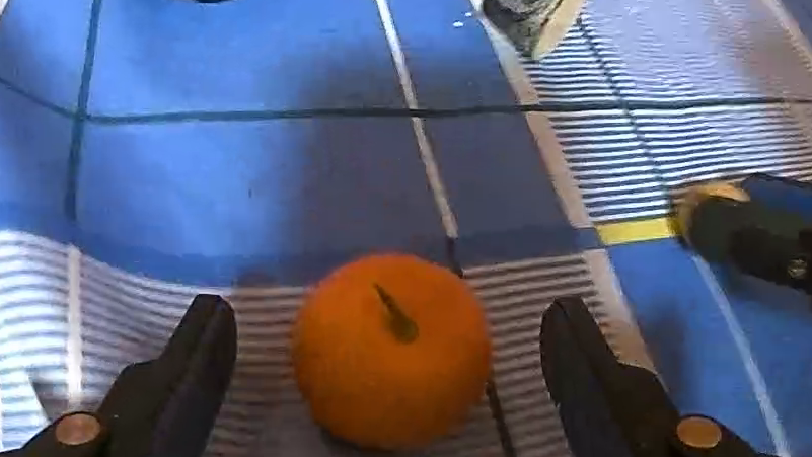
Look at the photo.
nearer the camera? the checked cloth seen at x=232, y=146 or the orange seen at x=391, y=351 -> The orange
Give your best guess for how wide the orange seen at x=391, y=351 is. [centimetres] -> 3.8cm
